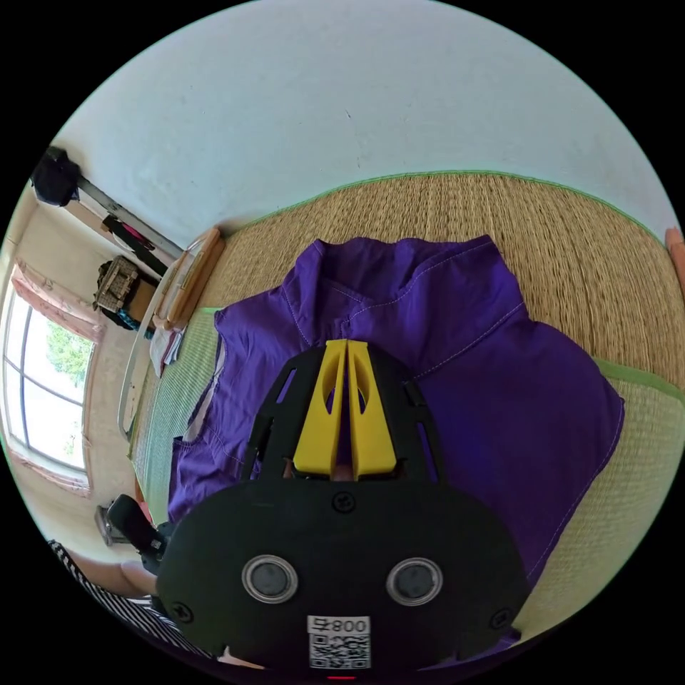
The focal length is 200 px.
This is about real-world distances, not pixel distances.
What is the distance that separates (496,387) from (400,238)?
0.184 meters

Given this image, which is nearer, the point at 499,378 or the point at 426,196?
the point at 499,378

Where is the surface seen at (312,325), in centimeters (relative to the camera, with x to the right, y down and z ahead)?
(-3.4, -2.3, 20.8)

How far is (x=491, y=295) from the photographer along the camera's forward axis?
131 millimetres

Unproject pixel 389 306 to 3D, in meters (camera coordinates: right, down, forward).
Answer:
(0.041, -0.037, 0.178)

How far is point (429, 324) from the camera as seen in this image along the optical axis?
0.483 ft

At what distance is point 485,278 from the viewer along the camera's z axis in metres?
0.134

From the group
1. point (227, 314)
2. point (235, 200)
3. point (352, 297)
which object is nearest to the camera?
point (352, 297)

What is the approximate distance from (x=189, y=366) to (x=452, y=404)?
0.497 m

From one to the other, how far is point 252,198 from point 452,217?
1.471 ft

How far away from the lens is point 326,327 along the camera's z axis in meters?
0.202

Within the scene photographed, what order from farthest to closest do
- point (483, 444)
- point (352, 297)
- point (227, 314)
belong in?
1. point (227, 314)
2. point (352, 297)
3. point (483, 444)

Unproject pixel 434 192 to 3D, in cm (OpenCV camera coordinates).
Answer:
(12.1, -20.9, 20.5)

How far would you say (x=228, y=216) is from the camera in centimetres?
45.0

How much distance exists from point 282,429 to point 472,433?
127 mm

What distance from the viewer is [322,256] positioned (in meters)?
0.225

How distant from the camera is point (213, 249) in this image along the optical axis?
1.541ft

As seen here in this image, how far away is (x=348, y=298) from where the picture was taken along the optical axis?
206 mm

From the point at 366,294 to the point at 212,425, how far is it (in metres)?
0.293

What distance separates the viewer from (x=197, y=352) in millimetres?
371

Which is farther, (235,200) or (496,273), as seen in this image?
(235,200)

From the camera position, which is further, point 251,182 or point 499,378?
point 251,182
